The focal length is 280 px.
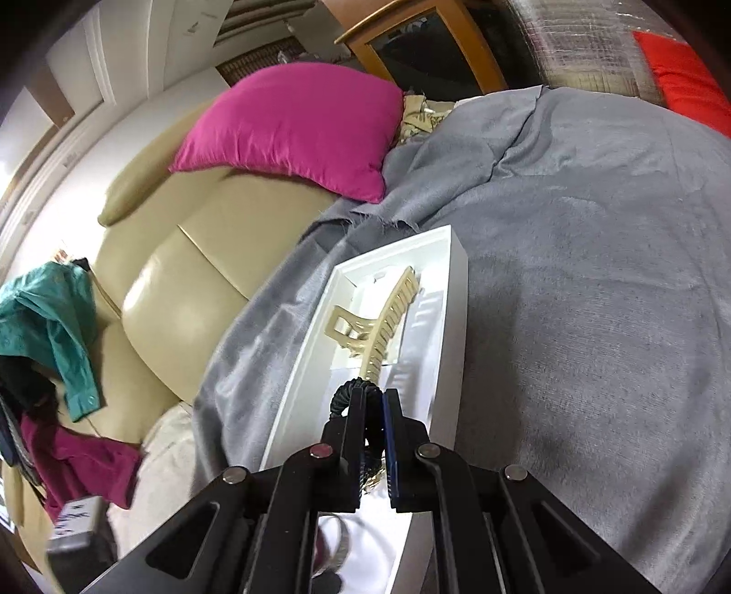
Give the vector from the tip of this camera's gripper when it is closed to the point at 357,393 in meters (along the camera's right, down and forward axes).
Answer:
(-0.006, -0.006, -0.013)

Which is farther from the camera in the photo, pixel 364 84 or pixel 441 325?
pixel 364 84

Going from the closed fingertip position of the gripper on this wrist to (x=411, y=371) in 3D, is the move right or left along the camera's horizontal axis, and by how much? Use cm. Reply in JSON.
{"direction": "right", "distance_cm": 3.0}

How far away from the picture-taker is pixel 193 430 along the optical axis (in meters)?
0.33

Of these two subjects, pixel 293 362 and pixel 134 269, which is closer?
pixel 293 362

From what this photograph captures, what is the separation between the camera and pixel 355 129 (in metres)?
0.38

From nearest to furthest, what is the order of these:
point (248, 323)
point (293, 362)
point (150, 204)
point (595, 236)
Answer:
point (595, 236), point (293, 362), point (248, 323), point (150, 204)

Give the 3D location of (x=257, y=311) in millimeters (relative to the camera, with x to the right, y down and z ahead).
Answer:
(-163, -15, 386)

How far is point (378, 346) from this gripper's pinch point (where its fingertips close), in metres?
0.08

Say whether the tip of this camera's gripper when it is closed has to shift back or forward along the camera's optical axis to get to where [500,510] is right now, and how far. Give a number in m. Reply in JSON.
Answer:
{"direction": "back", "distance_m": 0.070}

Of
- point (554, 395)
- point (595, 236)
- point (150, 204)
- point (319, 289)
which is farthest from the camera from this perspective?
point (150, 204)

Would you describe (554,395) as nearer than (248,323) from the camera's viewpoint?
Yes

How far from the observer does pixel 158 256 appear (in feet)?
1.29

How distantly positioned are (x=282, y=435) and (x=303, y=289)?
217 millimetres

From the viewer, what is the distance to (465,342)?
0.637ft

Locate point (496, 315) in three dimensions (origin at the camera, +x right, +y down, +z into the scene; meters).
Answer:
(0.097, -0.004, 0.199)

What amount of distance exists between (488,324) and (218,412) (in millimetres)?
368

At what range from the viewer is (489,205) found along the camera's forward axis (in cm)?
29.8

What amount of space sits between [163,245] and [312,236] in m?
0.29

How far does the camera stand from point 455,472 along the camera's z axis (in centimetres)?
6.9

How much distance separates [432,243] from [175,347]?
428mm

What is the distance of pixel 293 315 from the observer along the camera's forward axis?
365mm

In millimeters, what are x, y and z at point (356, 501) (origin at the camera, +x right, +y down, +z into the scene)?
(-4, 50, 67)

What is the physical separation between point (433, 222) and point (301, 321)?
21.6 centimetres

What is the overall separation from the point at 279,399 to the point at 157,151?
58.3 cm

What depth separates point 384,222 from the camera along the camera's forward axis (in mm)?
361

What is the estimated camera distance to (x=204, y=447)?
298 millimetres
